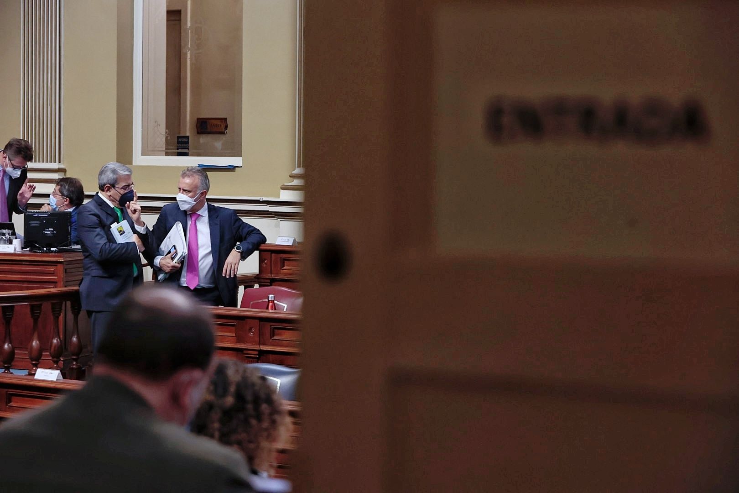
Work out how far the person with curly hair is from the camera's viewpoint. 438 centimeters.
